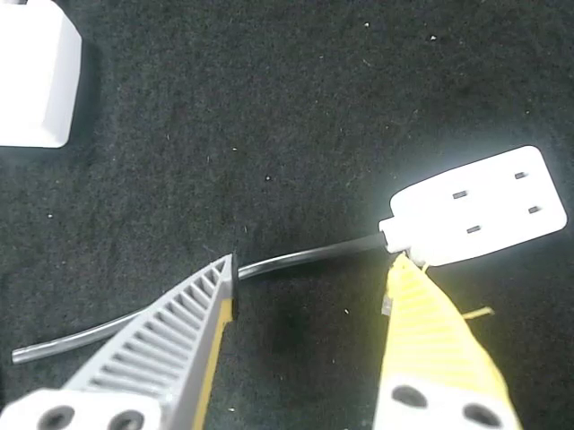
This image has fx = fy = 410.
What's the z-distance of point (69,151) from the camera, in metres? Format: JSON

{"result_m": 0.162}

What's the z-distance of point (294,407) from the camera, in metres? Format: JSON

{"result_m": 0.141}

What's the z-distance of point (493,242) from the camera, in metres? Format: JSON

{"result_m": 0.133}

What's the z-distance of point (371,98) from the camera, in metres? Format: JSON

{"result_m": 0.166}

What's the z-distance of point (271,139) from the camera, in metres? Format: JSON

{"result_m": 0.162}

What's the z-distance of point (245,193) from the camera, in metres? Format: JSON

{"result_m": 0.157}

